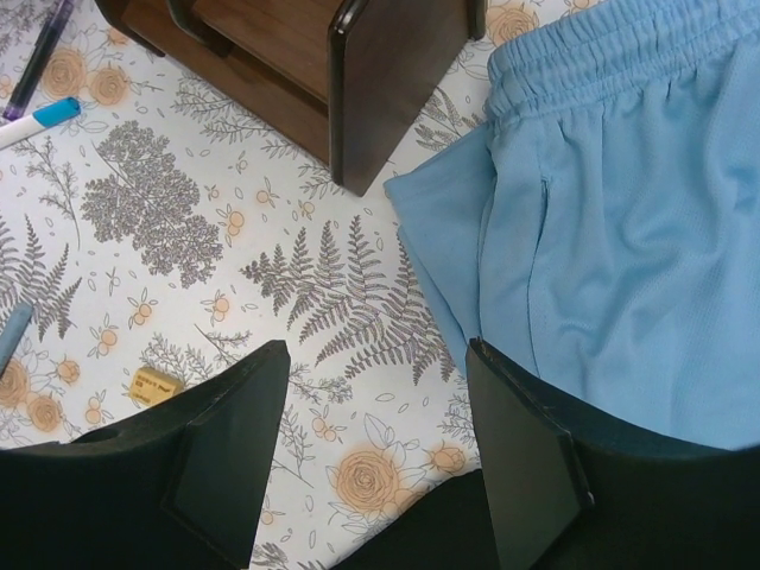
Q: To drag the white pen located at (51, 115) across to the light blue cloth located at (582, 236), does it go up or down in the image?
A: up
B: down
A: B
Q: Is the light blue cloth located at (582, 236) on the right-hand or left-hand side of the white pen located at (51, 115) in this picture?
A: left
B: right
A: B
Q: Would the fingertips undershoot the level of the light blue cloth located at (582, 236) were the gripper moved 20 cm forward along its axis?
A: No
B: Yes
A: A
